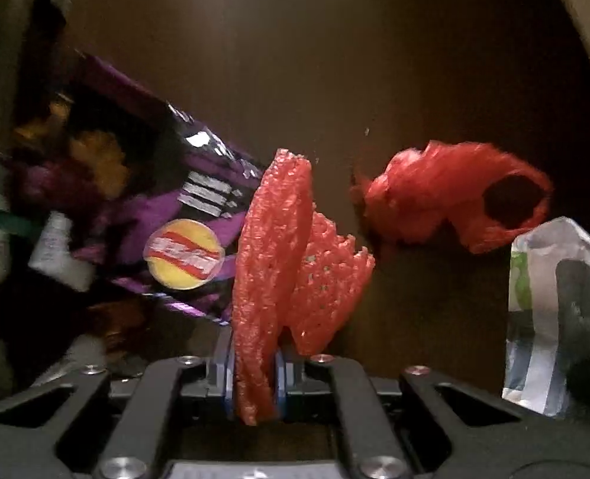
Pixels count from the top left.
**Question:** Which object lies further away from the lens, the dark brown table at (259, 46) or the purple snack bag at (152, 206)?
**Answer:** The dark brown table.

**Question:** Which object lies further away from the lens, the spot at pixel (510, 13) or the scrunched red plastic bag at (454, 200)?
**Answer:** The spot at pixel (510, 13).

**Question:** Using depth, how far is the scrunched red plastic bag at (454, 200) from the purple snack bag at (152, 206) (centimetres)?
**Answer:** 25 centimetres.

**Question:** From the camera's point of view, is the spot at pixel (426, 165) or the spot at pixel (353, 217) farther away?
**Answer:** The spot at pixel (353, 217).

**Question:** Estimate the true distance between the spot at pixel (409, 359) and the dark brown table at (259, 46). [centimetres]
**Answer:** 35 centimetres.

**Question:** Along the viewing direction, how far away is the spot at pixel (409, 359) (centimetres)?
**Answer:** 39 centimetres.

